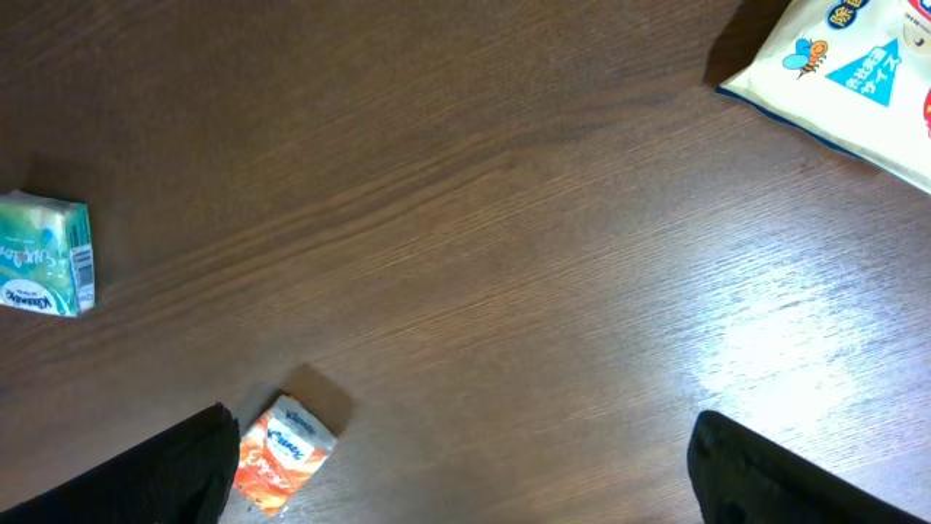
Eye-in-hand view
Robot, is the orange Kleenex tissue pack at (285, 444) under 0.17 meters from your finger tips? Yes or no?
no

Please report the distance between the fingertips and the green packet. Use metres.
My estimate: 0.335 meters.

